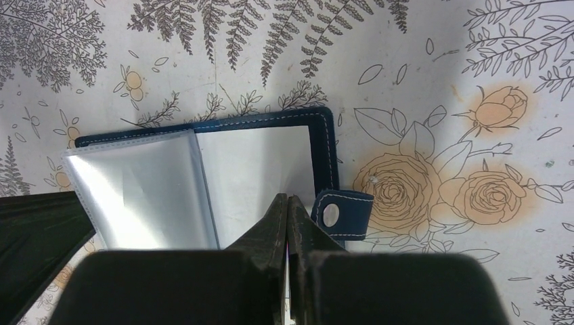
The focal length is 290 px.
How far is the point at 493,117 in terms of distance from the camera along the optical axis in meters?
0.123

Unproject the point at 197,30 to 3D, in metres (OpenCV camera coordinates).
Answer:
(-0.046, -0.068, 0.147)

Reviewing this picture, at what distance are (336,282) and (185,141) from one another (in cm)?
14.3

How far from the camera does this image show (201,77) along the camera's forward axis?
153 mm

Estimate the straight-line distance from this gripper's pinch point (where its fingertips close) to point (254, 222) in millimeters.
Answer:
29

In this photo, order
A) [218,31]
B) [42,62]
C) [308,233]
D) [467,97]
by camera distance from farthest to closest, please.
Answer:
[42,62] > [218,31] > [467,97] > [308,233]

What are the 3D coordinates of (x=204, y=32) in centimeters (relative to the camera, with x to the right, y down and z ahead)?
(-4.3, -6.7, 14.6)

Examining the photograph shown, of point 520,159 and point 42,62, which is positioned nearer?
point 520,159

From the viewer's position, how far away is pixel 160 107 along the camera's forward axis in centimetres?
16.4

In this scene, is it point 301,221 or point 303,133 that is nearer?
point 301,221

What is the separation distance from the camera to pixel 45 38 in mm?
172

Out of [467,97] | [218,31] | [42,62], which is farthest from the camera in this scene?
[42,62]

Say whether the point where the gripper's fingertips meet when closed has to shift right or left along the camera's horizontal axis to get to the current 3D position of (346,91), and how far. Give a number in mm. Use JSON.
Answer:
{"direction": "right", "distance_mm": 27}

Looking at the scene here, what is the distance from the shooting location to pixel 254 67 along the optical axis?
0.473 ft

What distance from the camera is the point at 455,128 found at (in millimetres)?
128

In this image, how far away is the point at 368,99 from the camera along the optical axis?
13.4cm

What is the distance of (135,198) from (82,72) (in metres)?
0.083

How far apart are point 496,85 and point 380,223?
79 millimetres

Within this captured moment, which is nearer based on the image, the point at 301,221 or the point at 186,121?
the point at 301,221

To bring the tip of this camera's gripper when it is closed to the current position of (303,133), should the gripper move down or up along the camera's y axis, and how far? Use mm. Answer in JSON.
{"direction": "up", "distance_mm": 34}

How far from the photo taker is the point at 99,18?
160 millimetres

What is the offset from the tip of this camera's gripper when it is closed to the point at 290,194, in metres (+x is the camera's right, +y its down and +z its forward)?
(0.001, -0.003, 0.005)

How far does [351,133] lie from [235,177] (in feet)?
0.219

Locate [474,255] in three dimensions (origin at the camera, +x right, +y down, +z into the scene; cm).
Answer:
(8.9, 4.3, 14.0)

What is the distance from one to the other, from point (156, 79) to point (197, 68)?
0.088ft

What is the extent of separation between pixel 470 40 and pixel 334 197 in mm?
87

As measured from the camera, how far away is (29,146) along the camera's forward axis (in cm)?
19.9
